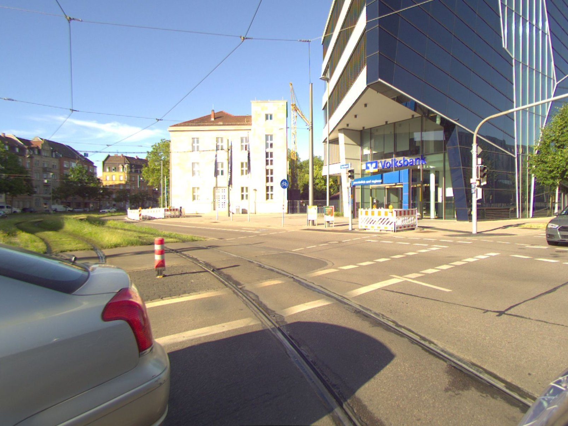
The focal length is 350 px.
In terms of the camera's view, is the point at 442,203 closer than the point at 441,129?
No

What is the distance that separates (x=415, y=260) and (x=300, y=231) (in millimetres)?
9152

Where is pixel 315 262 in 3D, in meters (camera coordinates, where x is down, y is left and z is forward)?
(1.18, -0.77, 8.71)

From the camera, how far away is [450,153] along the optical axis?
24206mm

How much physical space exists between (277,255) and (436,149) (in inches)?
886

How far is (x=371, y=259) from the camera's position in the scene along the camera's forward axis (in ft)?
29.7

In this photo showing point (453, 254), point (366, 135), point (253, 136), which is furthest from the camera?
point (253, 136)

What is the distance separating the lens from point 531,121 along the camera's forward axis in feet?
98.5

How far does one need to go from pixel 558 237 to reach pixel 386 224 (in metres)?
7.17

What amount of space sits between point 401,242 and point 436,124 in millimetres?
19898

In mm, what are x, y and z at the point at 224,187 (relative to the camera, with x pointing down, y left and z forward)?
(-3536, 8679, 51534)

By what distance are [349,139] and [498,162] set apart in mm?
12453

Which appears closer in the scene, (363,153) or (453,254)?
(453,254)

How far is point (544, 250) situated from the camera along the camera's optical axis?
1005 cm

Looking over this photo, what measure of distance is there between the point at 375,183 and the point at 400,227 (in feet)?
46.9

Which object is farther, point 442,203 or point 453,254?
point 442,203

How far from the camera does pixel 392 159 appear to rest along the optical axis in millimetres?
31358

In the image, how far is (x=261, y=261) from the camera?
356 inches

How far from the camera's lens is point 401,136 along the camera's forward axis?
3097cm

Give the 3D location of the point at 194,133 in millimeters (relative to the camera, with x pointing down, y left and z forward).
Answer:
(-11168, 13187, 51183)

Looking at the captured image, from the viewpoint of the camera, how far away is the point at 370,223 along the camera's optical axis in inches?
717

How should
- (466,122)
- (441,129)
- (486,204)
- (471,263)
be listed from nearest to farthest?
(471,263)
(466,122)
(486,204)
(441,129)

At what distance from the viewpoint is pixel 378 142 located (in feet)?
109
